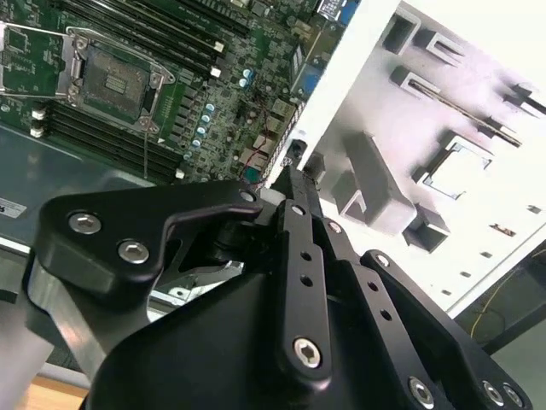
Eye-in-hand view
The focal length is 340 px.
Operator: how far apart pixel (517,367) and the open cpu socket located at (115,80)
In millimetres, please. Answer in JSON.
Robot: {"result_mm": 2156}
Operator: Where along the depth axis is pixel (488,149), counting from the camera, in millimetres? Answer in JSON.
Robot: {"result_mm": 361}
Operator: Need the camera-distance difference: the open cpu socket located at (115,80) minus pixel (356,383). In millimetres, please. Answer in JSON.
Robot: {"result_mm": 254}
Operator: From where this photo was taken, how far away is pixel (145,137), in millimetres? Answer in JSON.
Robot: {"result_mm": 352}
Operator: Not the pixel distance, the real one: how far is pixel (151,130) from pixel (165,31), in millimetres? Answer in JSON.
Robot: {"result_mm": 97}
Operator: Report the point-to-point distance between pixel (124,198) and pixel (488,149). In millimetres, please. Answer in JSON.
Robot: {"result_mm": 391}
